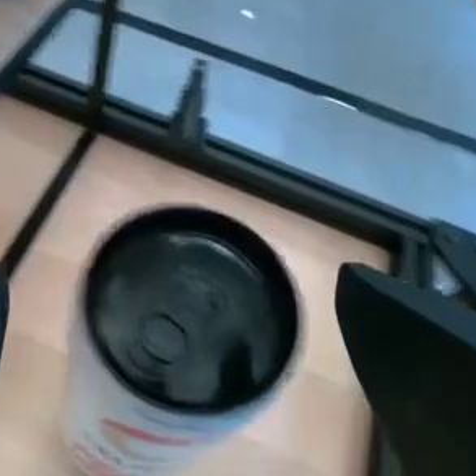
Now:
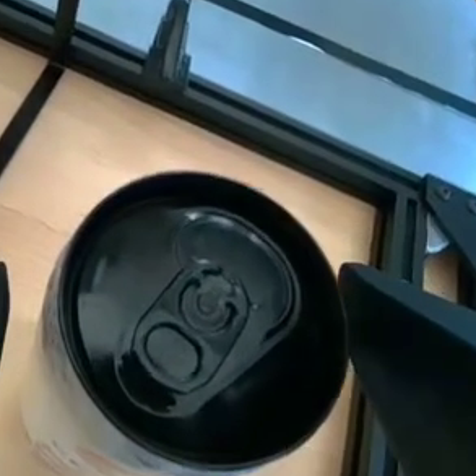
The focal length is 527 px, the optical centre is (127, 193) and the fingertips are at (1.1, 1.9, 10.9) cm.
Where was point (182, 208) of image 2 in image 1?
[177, 233]
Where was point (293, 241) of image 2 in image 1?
[261, 255]
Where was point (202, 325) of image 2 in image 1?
[187, 315]
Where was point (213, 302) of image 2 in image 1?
[197, 300]
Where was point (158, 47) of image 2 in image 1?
[179, 112]
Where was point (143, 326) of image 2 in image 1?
[143, 317]
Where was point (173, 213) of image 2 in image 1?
[169, 237]
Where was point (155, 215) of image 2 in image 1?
[155, 239]
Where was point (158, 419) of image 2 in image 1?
[154, 383]
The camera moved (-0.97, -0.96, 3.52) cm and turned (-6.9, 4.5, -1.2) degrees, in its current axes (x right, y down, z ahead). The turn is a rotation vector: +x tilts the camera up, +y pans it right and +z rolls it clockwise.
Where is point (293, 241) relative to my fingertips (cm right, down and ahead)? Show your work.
In image 1: (261, 255)
Lens distortion: small
Without the rotation = (261, 255) rotated by (6.9, -4.5, 1.2) degrees = (216, 193)
Disparity in x = 216 − 293 = -77 px
Pixels from centre = 216 − 127 = 89 px
Depth = (focal length × move right − pixels from centre × move ahead) / disparity = (527 × (-0.97) − 89 × 3.52) / (-77) = (-511.19 − 313.28) / (-77) = -824.47 / (-77) = 10.7 cm
Right of the camera = (x − centre x) × depth / focal length = (293 − 127) × 10.7 / 527 = 3.4 cm
Down from the camera = (y − centre y) × depth / focal length = (241 − 193) × 10.7 / 527 = 1.0 cm
Offset = (right, down, depth) − fingertips = (3.4, 1.0, 10.7) − (1.1, 1.9, 10.9) = (2.3, -0.9, -0.2) cm
Between the fingers? maybe
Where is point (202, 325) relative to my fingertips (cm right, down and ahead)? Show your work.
In image 1: (187, 315)
Lens distortion: small
Without the rotation = (187, 315) rotated by (6.9, -4.5, 1.2) degrees = (143, 250)
Disparity in y = 250 − 325 = -75 px
Pixels from centre = 250 − 193 = 57 px
Depth = (focal length × move down − pixels from centre × move ahead) / disparity = (527 × (-0.96) − 57 × 3.52) / (-75) = (-505.92 − 200.64) / (-75) = -706.56 / (-75) = 9.4 cm
Right of the camera = (x − centre x) × depth / focal length = (202 − 127) × 9.4 / 527 = 1.3 cm
Down from the camera = (y − centre y) × depth / focal length = (325 − 193) × 9.4 / 527 = 2.4 cm
Offset = (right, down, depth) − fingertips = (1.3, 2.4, 9.4) − (1.1, 1.9, 10.9) = (0.2, 0.5, -1.5) cm
Between the fingers? yes
